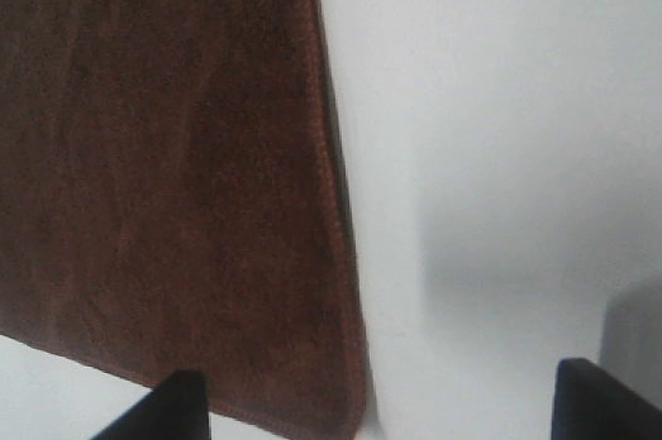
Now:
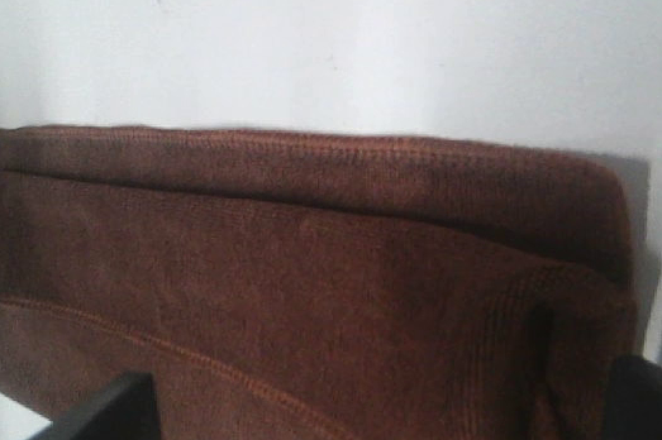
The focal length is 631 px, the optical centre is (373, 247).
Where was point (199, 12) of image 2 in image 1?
out of view
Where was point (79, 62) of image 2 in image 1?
out of view
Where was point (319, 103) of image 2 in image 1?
out of view
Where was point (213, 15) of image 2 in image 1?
out of view
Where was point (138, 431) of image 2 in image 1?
on the gripper
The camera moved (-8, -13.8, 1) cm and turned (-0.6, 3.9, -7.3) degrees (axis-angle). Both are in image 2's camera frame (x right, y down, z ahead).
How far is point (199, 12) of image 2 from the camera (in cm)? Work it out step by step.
Match in image 1: out of view, so can't triangulate
Depth by eye ≈ 21.2 cm
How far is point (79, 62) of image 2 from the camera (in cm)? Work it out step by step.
Match in image 1: out of view, so can't triangulate
Depth by eye ≈ 26.5 cm
